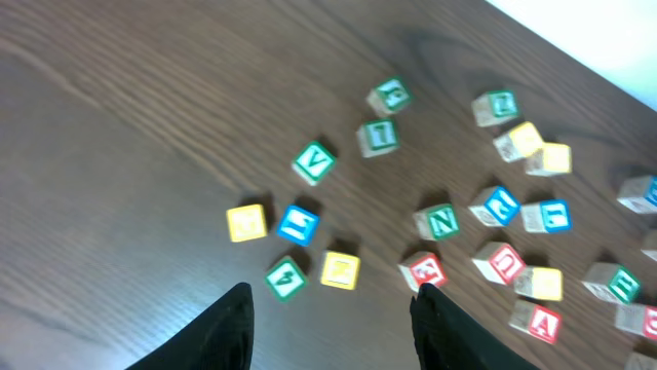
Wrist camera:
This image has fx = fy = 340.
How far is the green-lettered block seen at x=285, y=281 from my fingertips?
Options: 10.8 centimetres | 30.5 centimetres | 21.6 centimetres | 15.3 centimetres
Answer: 21.6 centimetres
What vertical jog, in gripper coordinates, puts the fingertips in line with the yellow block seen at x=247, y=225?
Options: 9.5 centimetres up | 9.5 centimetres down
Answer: 9.5 centimetres down
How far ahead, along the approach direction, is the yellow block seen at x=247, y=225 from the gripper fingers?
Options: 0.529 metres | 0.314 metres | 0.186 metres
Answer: 0.186 metres
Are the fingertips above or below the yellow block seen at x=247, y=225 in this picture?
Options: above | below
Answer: below
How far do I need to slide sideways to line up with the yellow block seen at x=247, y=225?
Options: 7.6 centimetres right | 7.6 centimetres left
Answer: 7.6 centimetres left
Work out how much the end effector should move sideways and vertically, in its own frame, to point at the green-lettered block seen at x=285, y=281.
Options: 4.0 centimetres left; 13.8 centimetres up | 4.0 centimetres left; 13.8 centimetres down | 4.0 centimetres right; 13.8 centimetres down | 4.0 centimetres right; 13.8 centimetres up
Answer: 4.0 centimetres left; 13.8 centimetres down
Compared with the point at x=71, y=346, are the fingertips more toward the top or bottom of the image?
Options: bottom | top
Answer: top
